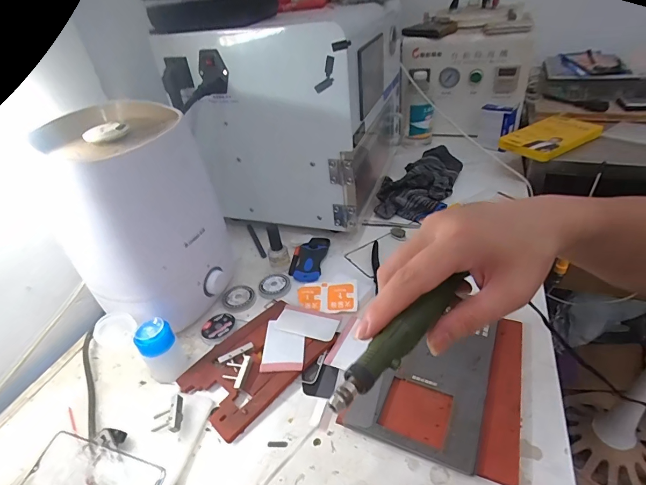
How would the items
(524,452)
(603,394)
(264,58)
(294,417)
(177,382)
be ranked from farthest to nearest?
(603,394) > (264,58) > (177,382) > (294,417) > (524,452)

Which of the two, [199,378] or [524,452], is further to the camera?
[199,378]

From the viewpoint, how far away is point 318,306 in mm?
516

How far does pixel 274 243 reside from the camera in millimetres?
567

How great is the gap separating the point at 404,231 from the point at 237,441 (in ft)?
1.304

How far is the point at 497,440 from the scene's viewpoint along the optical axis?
0.358 meters

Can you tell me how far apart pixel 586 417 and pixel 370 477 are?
97.3 cm

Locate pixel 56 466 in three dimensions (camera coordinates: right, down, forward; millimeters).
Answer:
(-259, 217, 362)

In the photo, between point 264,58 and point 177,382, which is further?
point 264,58

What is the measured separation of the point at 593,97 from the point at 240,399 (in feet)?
2.979

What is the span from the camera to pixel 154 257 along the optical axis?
429 millimetres

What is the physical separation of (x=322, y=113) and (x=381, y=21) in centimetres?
24.2

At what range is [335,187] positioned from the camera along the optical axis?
57.6 cm

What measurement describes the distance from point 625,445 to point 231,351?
1109 millimetres

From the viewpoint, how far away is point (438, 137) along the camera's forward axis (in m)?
0.920

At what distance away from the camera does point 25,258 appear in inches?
18.19

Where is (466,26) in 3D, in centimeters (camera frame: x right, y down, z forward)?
(31.9, -48.0, 82.8)

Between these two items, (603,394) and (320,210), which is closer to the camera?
(320,210)

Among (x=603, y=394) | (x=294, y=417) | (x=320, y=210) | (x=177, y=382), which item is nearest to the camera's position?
(x=294, y=417)

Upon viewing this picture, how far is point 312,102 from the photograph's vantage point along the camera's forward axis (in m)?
0.504

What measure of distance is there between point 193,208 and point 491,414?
40.3cm

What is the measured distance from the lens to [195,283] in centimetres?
48.7

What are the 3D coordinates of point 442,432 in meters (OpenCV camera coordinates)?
(0.116, 0.185, 0.364)
